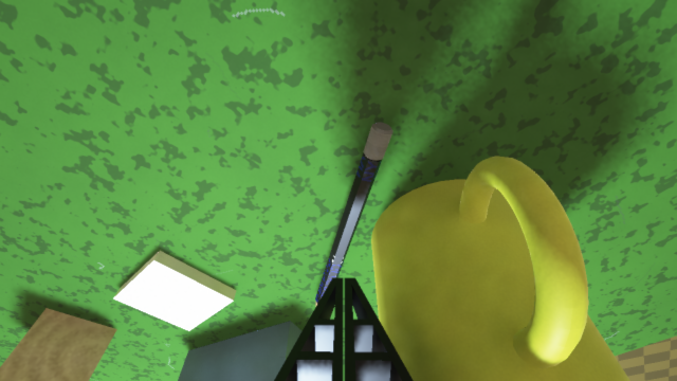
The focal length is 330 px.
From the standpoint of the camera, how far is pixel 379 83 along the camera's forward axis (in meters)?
0.12

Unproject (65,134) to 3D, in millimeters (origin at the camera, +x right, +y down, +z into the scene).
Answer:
(-110, -22, 133)

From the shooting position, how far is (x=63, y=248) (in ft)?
0.57

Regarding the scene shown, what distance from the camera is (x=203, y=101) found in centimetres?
12.3

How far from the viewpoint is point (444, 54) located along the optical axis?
0.369 feet

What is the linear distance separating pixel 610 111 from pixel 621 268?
0.11m

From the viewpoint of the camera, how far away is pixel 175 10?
0.343 ft

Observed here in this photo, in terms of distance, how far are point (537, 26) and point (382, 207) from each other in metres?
0.09

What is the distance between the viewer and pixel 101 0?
10.3cm

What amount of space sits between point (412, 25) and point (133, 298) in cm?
20.2

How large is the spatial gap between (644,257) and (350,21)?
0.643 feet

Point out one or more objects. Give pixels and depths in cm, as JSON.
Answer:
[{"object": "mug", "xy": [486, 282], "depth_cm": 10.4}, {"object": "tile", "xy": [175, 292], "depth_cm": 18.7}, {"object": "cube", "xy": [57, 349], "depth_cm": 20.0}, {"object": "pencil", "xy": [357, 201], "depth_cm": 14.3}]

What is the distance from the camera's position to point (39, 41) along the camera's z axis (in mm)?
111

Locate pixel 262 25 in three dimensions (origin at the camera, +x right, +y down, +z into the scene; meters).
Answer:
(-0.025, -0.053, 0.107)

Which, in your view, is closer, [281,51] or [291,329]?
[281,51]

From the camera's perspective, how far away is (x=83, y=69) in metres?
0.12

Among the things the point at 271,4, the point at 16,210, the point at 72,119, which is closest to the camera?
the point at 271,4

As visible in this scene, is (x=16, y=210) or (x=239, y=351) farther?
(x=239, y=351)
